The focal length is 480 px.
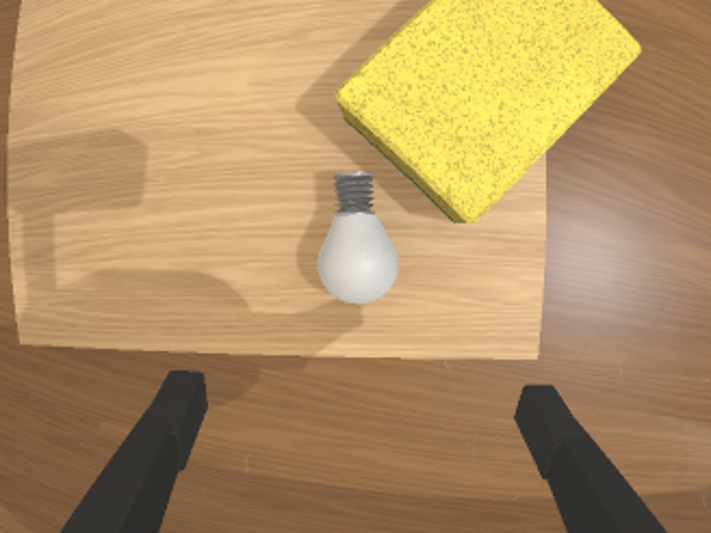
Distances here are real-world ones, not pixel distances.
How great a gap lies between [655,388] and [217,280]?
0.229 m

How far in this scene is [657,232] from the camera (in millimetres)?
201

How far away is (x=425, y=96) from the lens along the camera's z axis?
16.6cm

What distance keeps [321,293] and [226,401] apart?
0.074 meters

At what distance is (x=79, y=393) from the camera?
0.231 meters

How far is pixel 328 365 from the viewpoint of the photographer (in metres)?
0.219

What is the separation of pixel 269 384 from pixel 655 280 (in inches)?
7.80

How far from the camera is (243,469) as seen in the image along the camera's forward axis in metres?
0.227

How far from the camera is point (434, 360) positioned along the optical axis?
0.705 ft

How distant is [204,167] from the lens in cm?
21.4

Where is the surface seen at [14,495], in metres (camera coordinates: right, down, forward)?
(-0.241, 0.154, 0.245)

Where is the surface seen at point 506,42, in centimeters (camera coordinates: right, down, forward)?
(5.7, -8.6, 16.1)

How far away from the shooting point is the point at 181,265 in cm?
21.9

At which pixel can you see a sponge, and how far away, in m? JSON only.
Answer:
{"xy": [486, 76], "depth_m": 0.163}

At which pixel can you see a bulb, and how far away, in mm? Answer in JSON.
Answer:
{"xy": [356, 245], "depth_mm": 181}
